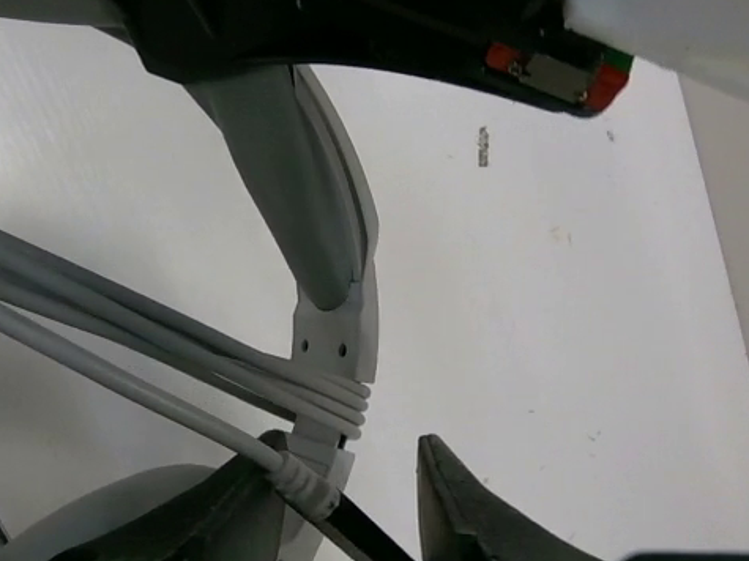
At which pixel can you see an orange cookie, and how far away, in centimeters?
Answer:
No orange cookie in this image.
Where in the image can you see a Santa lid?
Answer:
Not found.
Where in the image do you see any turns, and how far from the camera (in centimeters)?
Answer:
x=330, y=394, 16.9 cm
